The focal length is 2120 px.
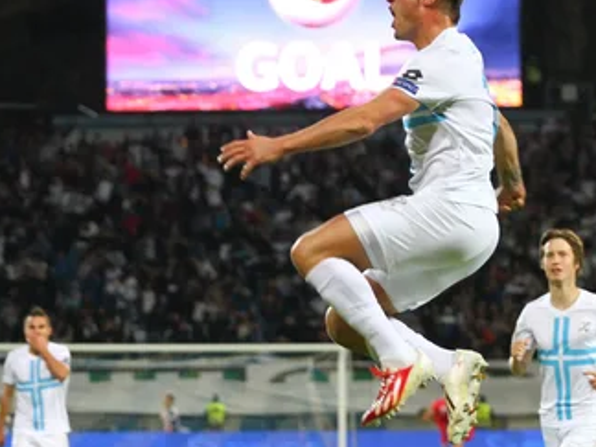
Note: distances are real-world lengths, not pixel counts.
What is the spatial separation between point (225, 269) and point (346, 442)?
253 inches

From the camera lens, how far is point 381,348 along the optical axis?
9.29m

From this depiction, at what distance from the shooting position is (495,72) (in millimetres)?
44041

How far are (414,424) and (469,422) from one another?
94.9 feet

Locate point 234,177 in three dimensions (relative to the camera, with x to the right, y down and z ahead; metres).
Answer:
(-1.38, -1.00, 45.99)

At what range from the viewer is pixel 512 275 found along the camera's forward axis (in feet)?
140

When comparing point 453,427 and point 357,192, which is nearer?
point 453,427

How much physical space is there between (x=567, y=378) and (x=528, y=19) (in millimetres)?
37948

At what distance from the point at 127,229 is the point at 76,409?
327 inches

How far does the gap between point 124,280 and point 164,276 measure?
2.71ft

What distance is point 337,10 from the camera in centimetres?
4436

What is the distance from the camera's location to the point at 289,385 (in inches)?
1460

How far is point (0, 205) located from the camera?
4421 centimetres

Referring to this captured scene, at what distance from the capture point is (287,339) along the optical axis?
1626 inches

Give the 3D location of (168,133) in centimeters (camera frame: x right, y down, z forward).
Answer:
(-286, -199, 4676)

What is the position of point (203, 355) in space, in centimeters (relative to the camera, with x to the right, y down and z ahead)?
(-163, 228, 3642)

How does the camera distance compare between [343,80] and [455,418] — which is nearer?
[455,418]

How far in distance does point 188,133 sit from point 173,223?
2.58m

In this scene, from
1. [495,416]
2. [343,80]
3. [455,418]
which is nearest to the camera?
[455,418]

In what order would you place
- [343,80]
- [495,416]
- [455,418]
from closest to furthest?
1. [455,418]
2. [495,416]
3. [343,80]

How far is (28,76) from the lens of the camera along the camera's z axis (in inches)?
1951

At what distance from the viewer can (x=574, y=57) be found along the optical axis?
51.3 meters
